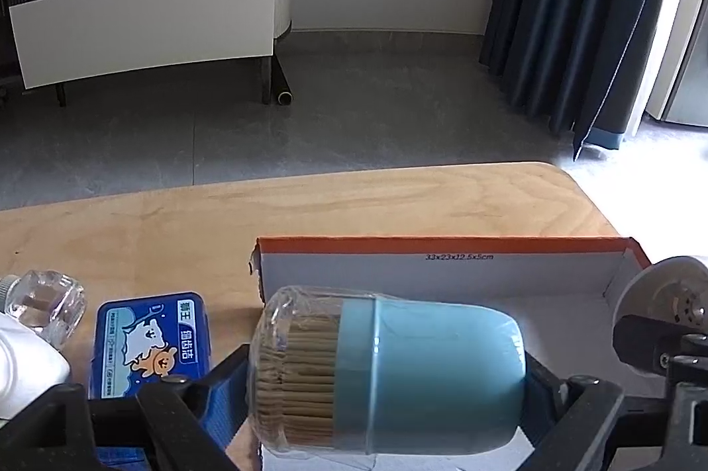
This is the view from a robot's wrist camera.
width (the light-blue toothpick holder) (metres):
0.04
the white plug adapter at x=9, y=372 → the wooden table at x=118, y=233 length (metres):
0.16
the light-blue toothpick holder len (metres):
0.07
which nearer the blue tin vs the light-blue toothpick holder:
light-blue toothpick holder
closer to camera (the white plug adapter vs the orange-edged white cardboard box):
white plug adapter
depth to the wooden table (metres):
0.31
